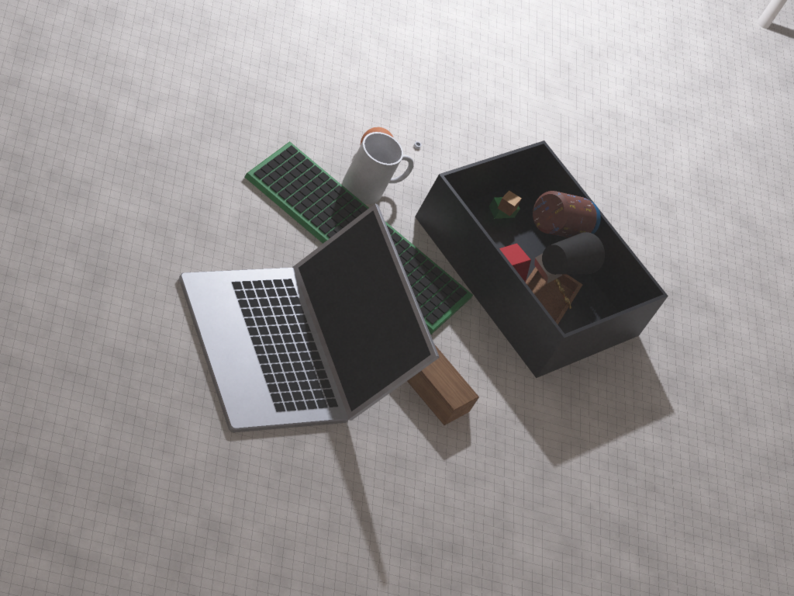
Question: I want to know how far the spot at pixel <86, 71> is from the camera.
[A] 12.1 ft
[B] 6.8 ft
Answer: A

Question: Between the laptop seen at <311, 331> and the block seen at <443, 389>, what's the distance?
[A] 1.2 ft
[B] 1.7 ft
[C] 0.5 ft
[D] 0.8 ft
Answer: D

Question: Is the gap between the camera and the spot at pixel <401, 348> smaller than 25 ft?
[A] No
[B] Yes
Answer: B

